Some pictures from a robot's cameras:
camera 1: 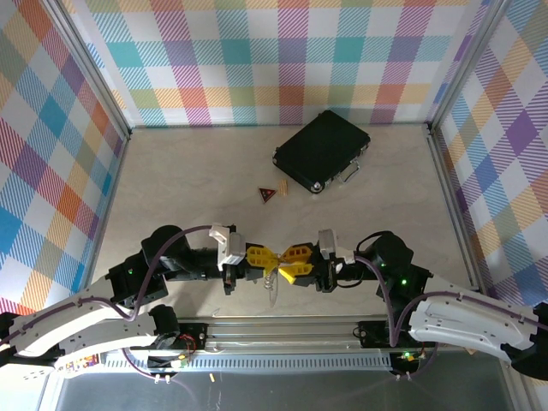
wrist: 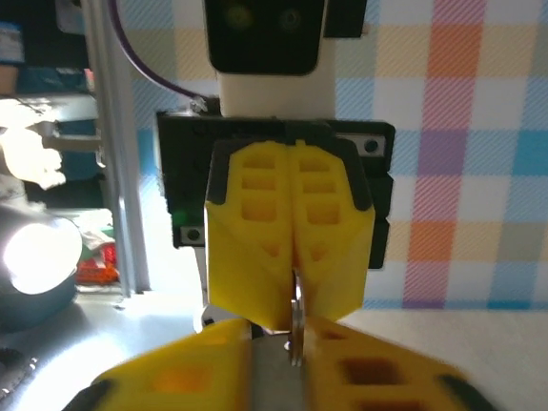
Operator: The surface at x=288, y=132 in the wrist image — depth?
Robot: 5.6 in
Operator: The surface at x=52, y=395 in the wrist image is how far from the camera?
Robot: 20.5 in
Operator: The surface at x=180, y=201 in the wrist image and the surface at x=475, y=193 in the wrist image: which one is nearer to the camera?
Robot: the surface at x=180, y=201 in the wrist image
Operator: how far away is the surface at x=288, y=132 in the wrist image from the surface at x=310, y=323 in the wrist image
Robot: 3.1 in
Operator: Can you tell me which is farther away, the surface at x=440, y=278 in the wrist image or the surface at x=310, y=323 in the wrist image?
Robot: the surface at x=440, y=278 in the wrist image
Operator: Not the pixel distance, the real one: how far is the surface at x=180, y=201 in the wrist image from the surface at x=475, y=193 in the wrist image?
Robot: 27.0 in
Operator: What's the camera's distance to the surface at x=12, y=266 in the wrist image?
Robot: 21.9 in
